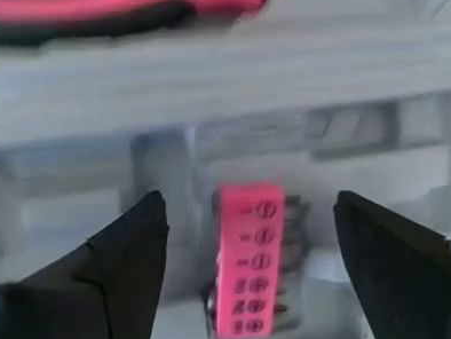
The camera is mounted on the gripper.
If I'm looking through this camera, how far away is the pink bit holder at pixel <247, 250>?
10.5 centimeters.
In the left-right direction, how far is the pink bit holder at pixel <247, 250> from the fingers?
Left: 0.3 centimeters.
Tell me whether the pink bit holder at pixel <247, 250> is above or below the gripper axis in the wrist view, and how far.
Down: 0.7 centimeters.
